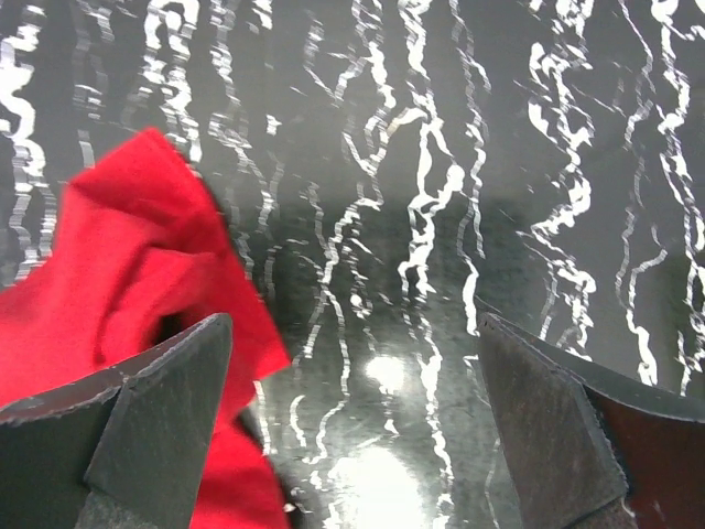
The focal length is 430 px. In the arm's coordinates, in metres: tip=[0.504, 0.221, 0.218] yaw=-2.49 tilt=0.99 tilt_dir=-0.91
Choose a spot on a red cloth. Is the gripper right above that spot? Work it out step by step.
Red cloth: pixel (143, 254)
Going straight down, the gripper lands at: (358, 324)
Offset right in the picture ≈ -0.137 m
Offset up in the picture ≈ 0.045 m
Picture right, in the arm's axes = (cos(yaw), sin(yaw)) = (cos(-2.49), sin(-2.49)) = (-0.795, -0.606)
Picture up, in the arm's axes = (-sin(yaw), cos(yaw)) = (0.606, -0.795)
Move = offset right × picture right + offset up × picture up = -0.137 × (-0.795, -0.606) + 0.045 × (0.606, -0.795) = (0.136, 0.047) m
Goal = tip + move = (0.504, 0.221) + (0.136, 0.047) = (0.640, 0.268) m
Distance to move = √(0.136² + 0.047²) = 0.144 m
Lined up (within 0.02 m)? 0.144 ≥ 0.02, so no
